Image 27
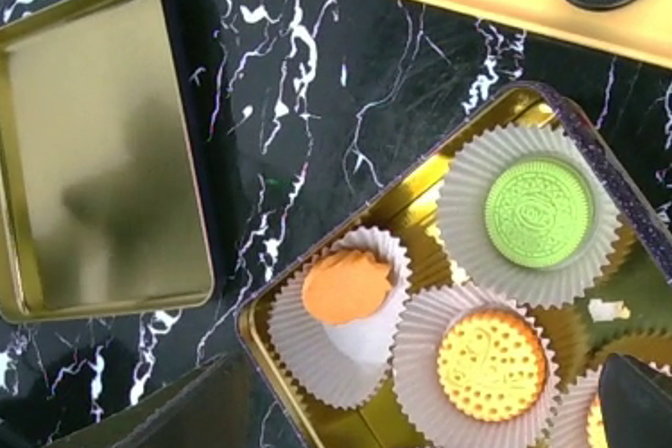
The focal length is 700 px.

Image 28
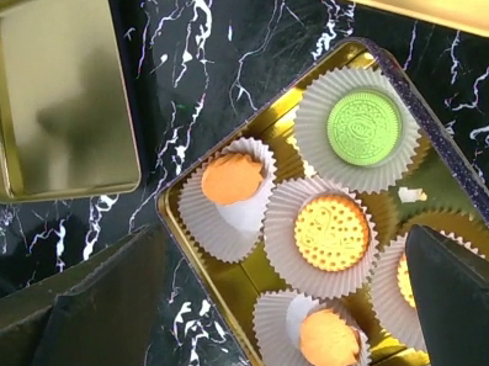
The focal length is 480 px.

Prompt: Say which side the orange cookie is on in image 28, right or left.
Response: Right

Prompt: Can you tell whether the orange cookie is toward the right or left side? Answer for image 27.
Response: Right

